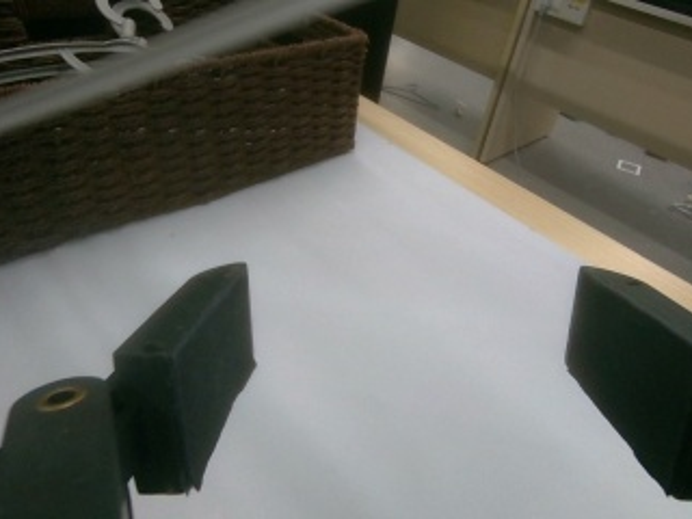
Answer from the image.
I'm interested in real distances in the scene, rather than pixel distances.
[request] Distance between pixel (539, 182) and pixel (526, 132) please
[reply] 29 cm
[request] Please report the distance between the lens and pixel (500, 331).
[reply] 35 cm
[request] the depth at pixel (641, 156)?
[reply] 216 cm
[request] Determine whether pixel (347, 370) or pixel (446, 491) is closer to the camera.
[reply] pixel (446, 491)
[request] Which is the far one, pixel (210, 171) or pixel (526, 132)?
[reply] pixel (526, 132)
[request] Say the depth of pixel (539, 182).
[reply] 189 cm
